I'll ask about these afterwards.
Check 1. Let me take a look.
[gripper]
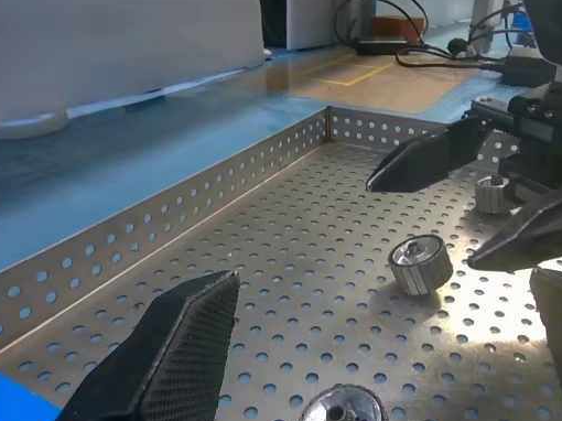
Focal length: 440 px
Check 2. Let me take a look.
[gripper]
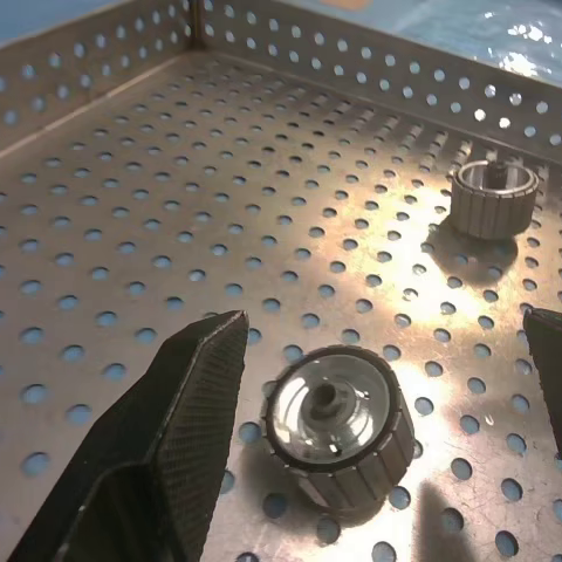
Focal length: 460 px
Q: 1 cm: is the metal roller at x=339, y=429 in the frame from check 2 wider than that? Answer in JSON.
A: {"value": true}
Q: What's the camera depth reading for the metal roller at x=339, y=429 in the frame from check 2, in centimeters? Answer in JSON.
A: {"value_cm": 11.0}
